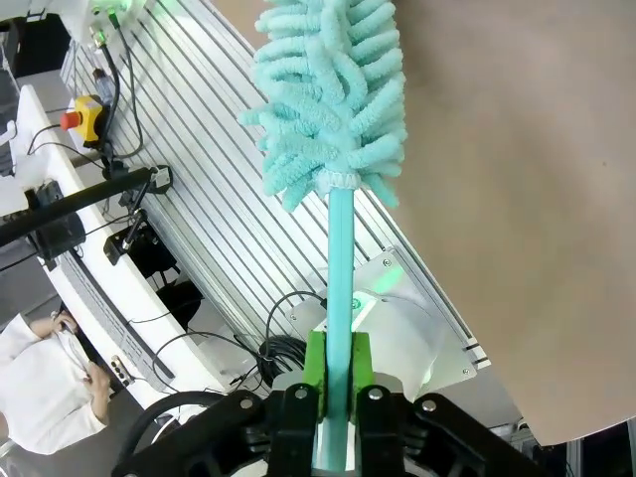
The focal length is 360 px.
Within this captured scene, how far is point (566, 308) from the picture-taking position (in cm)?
25.6

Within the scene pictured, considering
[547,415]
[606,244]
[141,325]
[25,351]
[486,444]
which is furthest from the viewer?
[25,351]

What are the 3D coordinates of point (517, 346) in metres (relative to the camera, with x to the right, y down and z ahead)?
(0.195, 0.092, 0.298)

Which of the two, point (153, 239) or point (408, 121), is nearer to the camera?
point (408, 121)

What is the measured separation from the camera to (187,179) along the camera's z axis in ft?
2.034

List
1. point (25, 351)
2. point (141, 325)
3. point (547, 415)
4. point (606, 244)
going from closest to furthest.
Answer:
1. point (606, 244)
2. point (547, 415)
3. point (141, 325)
4. point (25, 351)

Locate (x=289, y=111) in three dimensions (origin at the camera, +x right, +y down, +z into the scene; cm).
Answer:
(-0.8, -4.9, 12.4)

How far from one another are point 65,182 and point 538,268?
854 mm

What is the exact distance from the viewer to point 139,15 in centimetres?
50.6

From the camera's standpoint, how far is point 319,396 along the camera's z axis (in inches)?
4.18

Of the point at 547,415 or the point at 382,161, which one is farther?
the point at 547,415

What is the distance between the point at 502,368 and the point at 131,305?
0.690m

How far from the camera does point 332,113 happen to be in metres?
0.119

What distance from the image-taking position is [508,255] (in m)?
0.269

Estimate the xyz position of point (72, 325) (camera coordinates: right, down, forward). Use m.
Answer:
(-0.856, 0.273, 1.086)

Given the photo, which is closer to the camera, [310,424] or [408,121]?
[310,424]

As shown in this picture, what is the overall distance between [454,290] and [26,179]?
2.927 feet

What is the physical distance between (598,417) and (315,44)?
430mm

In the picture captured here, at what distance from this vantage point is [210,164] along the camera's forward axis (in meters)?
0.578

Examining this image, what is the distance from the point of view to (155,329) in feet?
2.282

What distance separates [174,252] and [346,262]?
67.5 centimetres

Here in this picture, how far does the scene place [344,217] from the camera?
12.6cm

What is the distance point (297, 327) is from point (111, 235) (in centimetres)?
41.3
